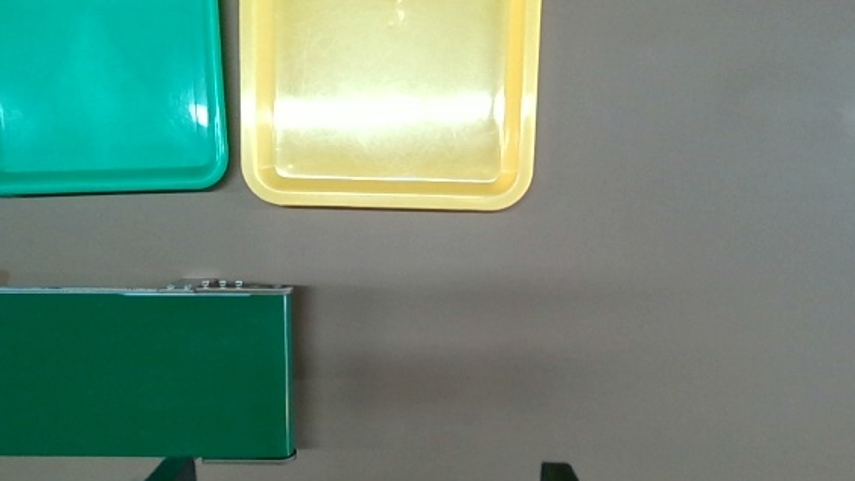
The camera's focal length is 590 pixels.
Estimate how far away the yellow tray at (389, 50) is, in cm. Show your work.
Actual span ≈ 26.5 cm
Opposite edges: (239, 54), (537, 54)
Span in the image = 537 - 239 = 298 px
Distance from the camera = focal length * actual span / span in the image = 590 * 26.5 / 298 = 52.5 cm
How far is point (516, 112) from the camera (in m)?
0.54
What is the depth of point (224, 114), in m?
0.53
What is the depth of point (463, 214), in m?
0.56
